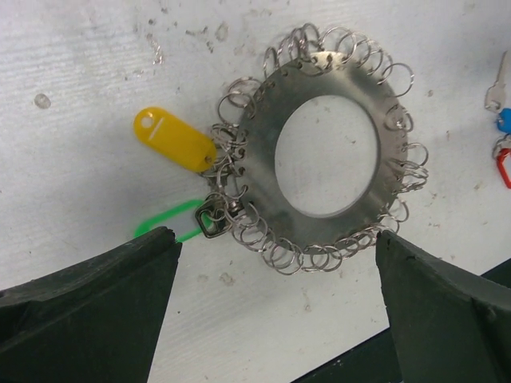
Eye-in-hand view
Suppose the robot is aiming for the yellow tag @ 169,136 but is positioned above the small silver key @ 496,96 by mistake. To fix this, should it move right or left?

Left

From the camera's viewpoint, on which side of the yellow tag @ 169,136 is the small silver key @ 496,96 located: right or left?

Right

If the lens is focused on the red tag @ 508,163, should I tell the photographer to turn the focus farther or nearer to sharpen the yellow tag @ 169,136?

Nearer

